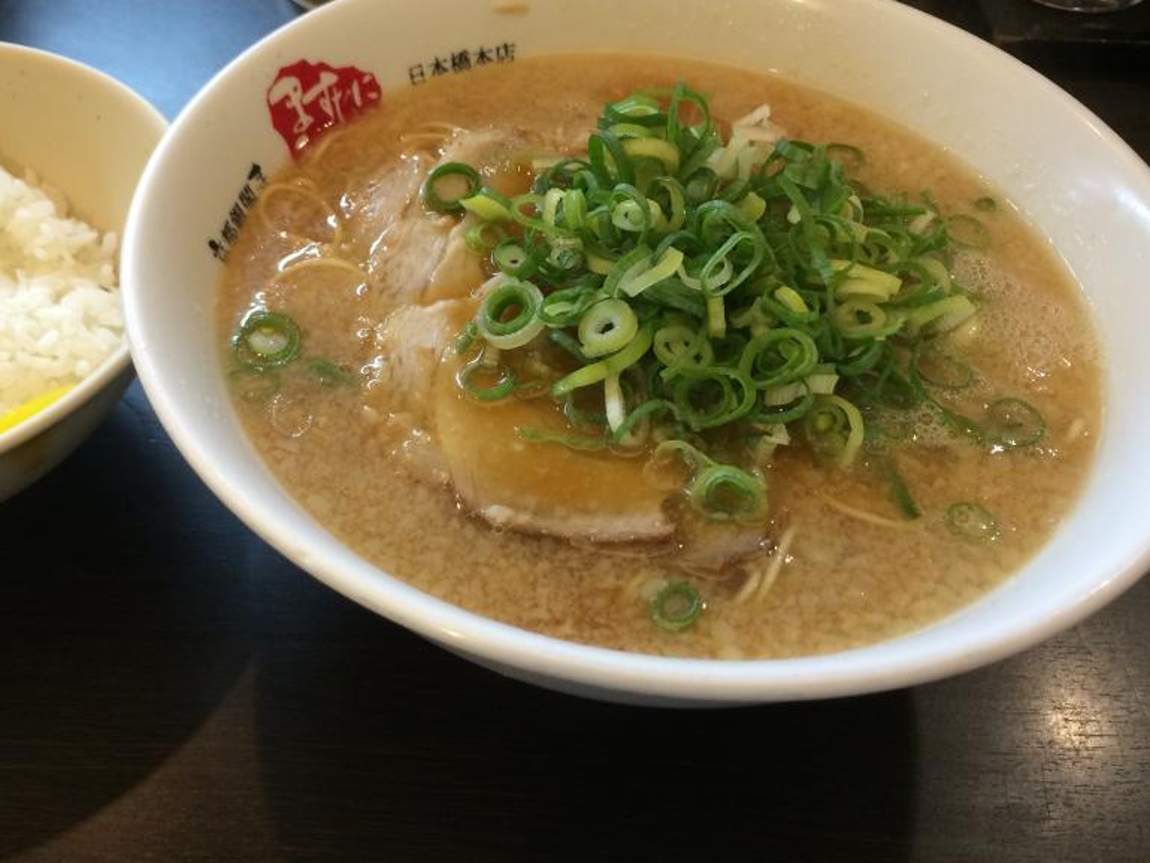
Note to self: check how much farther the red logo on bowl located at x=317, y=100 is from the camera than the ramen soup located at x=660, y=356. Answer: Estimated 62 millimeters.
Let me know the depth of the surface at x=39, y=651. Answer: I'd estimate 333 millimeters.
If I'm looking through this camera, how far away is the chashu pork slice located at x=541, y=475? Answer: It's 320 millimeters away.
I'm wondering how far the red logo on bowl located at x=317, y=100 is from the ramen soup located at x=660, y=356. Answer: ~110 millimeters
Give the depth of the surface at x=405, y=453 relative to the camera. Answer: Its depth is about 330 millimeters.
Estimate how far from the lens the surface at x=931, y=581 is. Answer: Maybe 310 millimeters.
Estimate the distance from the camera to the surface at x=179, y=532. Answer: Looks like 355 millimeters.
